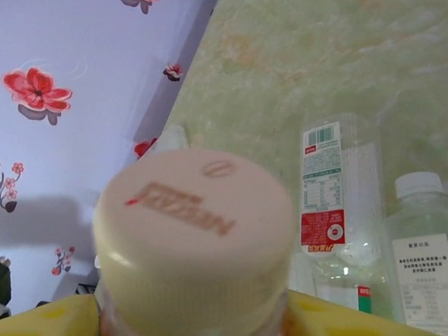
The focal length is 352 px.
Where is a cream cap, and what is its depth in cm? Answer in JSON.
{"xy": [195, 233], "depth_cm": 5.7}
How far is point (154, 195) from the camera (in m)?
0.064
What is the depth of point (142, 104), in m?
0.721
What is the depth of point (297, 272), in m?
0.309
